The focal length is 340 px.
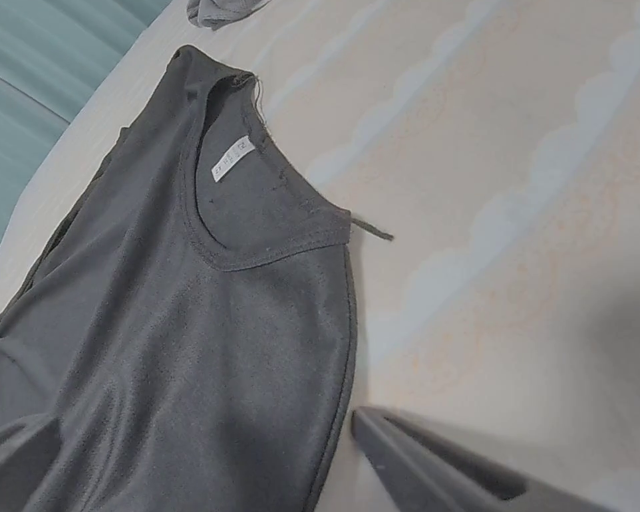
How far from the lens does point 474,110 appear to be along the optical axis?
0.129 m

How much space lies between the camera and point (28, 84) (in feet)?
3.498

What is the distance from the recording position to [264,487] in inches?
3.86

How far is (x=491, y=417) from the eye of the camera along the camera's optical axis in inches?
3.36

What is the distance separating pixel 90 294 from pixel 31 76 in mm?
1598

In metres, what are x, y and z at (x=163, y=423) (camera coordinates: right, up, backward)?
(-0.062, -0.074, -0.129)

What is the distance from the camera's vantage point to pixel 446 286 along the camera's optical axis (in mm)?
108

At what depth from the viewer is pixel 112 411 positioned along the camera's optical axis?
13.6 cm

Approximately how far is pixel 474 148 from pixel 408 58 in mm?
70

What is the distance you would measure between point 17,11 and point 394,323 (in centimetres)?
176.6

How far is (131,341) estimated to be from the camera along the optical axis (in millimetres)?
165

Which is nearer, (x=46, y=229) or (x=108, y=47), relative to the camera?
(x=46, y=229)

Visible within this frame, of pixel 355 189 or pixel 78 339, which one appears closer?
pixel 355 189

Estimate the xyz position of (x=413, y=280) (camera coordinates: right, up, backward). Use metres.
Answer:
(0.030, -0.008, -0.114)

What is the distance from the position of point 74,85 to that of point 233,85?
1.541 metres

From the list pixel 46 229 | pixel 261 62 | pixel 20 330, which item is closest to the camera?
pixel 261 62

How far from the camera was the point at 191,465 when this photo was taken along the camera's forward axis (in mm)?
113

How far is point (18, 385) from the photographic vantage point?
22.9cm

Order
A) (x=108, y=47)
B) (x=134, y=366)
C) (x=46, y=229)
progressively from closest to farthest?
(x=134, y=366) → (x=46, y=229) → (x=108, y=47)

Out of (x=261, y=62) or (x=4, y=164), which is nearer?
(x=261, y=62)

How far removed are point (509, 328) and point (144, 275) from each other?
0.605 feet

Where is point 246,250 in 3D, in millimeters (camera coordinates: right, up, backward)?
(-34, 3, -159)

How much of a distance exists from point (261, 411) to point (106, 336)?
0.126 meters
